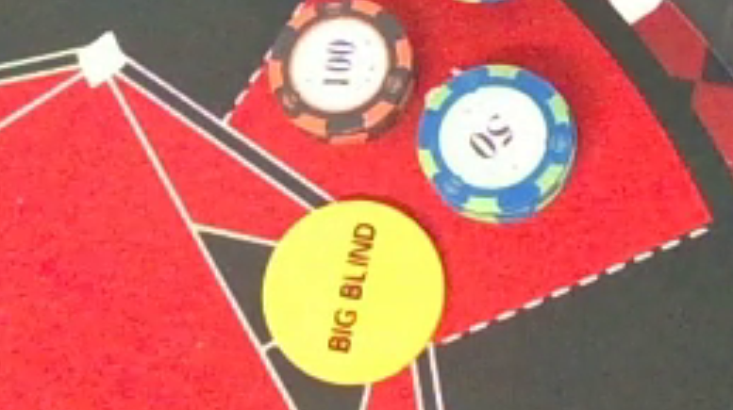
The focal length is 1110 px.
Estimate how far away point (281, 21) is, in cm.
32.1
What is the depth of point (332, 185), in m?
0.304
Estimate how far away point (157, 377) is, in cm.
29.9
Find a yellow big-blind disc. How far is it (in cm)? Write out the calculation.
Location: (355, 284)
Endpoints: (353, 202), (353, 383)
Size in the image = 383 − 202 = 181 px
Physical size ≈ 4.8 cm
Depth = focal length × physical size / size in the image = 1110 × 4.8 / 181 = 29.4 cm
